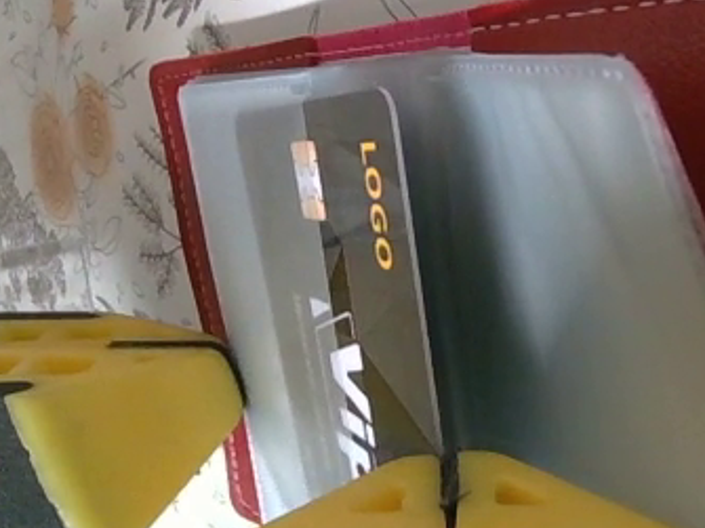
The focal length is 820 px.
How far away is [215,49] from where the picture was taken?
17.5 cm

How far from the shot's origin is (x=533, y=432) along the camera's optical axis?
0.327 feet

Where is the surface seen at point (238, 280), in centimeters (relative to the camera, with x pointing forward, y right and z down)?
(15.2, -2.0, 0.3)

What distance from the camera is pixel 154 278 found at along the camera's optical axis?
225 mm

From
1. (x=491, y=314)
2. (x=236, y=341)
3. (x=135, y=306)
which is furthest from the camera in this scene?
(x=135, y=306)

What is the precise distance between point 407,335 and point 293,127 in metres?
0.036

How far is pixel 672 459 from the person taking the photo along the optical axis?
8.4cm

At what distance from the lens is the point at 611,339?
8.6 centimetres

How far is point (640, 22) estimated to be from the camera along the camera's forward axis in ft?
0.280

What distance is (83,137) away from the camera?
25.0 cm

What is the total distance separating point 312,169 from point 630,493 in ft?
0.191

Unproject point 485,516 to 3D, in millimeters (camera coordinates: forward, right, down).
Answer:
(77, 12, 23)

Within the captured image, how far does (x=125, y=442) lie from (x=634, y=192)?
0.102 metres

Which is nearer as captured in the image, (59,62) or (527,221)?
(527,221)

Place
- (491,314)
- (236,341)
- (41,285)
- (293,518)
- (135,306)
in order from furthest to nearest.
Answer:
(41,285), (135,306), (236,341), (491,314), (293,518)

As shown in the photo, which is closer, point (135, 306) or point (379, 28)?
point (379, 28)

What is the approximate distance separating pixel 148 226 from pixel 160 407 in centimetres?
8.1

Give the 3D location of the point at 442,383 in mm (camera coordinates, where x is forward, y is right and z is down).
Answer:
(102, 11, 15)

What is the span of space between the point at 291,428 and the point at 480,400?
49 millimetres

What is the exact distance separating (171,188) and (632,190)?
0.146 m

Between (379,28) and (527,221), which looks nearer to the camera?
(527,221)

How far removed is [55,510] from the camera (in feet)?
0.463

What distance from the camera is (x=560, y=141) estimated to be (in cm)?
8.5
